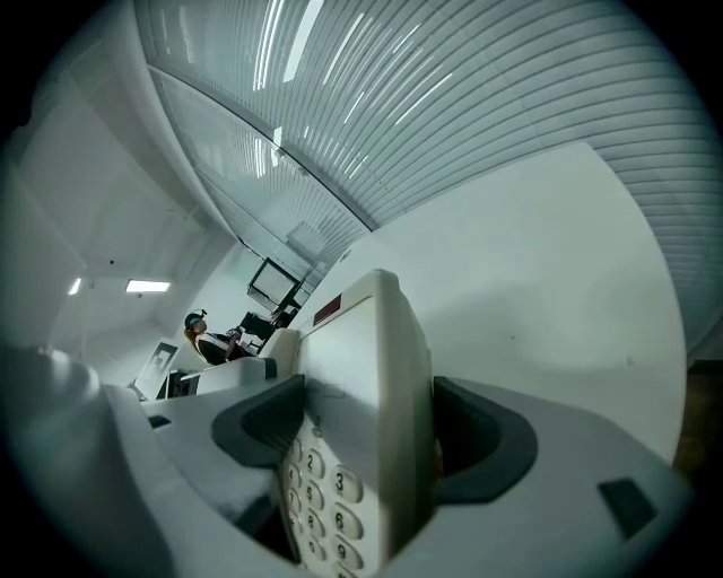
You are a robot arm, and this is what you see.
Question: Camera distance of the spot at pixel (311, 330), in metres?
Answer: 0.108 metres

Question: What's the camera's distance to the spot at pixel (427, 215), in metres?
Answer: 0.353 metres

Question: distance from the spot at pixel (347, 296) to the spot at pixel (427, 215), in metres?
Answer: 0.347 metres

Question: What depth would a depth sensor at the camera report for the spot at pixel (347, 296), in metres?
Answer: 0.092 metres

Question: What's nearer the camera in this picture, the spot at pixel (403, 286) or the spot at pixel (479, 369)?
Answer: the spot at pixel (479, 369)

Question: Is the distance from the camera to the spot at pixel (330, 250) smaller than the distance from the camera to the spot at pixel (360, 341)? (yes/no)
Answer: no

